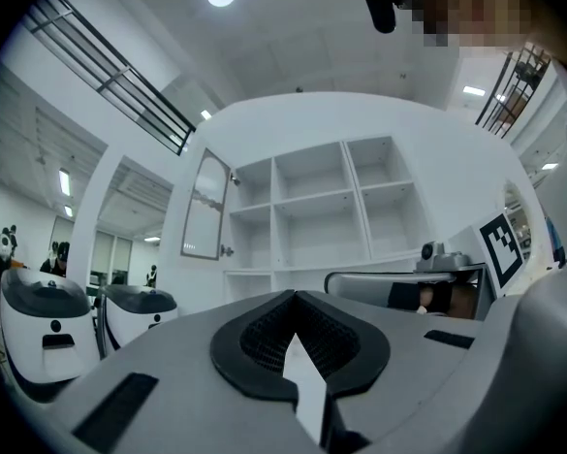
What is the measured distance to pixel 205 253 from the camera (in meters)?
0.63

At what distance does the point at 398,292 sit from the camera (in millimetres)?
80

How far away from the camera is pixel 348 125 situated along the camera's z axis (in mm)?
996

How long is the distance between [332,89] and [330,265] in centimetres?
457.2

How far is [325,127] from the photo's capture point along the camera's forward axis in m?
1.07

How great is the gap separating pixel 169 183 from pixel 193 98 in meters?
2.49

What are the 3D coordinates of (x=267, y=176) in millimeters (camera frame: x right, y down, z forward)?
(-109, -352, 975)

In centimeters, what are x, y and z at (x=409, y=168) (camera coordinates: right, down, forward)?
(57.9, -26.6, 51.1)

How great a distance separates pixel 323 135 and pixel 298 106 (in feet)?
2.04

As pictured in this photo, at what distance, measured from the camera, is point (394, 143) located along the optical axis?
565 millimetres

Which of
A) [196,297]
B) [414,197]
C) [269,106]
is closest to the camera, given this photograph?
[414,197]

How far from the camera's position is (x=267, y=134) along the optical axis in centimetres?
128.1

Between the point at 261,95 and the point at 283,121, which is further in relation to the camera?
the point at 261,95

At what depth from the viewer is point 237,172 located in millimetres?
916

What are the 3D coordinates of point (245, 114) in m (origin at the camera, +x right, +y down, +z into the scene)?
(-0.506, -1.440, 1.576)

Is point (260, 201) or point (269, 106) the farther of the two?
point (269, 106)

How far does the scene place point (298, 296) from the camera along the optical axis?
0.10 metres

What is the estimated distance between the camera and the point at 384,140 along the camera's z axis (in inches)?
24.12

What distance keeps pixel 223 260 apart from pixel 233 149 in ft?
3.97

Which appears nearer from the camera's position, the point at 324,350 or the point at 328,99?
the point at 324,350

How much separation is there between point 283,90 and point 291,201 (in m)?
4.25

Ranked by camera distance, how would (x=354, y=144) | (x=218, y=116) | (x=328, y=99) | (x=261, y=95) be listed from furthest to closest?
(x=261, y=95) > (x=218, y=116) > (x=328, y=99) > (x=354, y=144)

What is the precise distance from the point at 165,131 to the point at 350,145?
261.6cm
